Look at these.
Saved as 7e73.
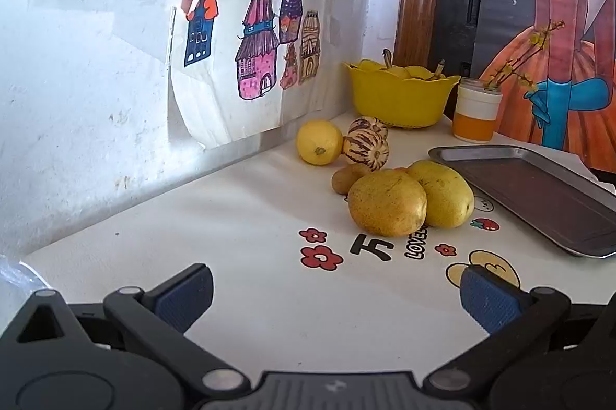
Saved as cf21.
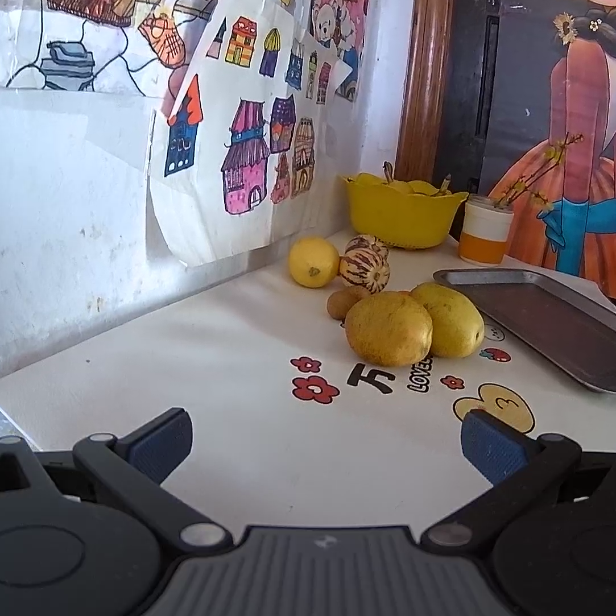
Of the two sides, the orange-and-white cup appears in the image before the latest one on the right.
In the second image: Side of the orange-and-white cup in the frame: right.
